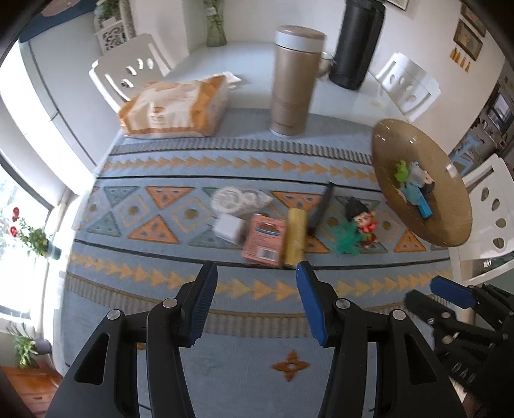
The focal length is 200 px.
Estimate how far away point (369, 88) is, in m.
0.493
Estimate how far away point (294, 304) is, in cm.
21.5
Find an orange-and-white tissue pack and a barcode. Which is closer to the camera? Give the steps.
Orange-and-white tissue pack: at (188, 108), depth ≈ 27.3 cm
Barcode: at (263, 253), depth ≈ 22.3 cm
Compare the depths: 22.3 < 27.3
Closer to the camera: barcode
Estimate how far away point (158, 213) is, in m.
0.263
